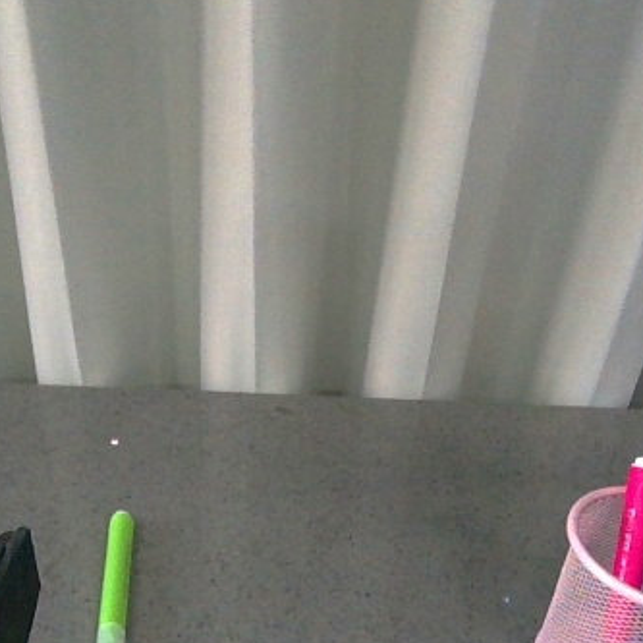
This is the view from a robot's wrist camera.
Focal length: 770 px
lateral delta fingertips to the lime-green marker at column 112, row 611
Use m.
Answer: Left: 0.099 m.
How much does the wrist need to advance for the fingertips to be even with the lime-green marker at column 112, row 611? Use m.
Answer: About 0.246 m.
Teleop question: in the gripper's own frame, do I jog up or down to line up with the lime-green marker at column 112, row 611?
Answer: Down.
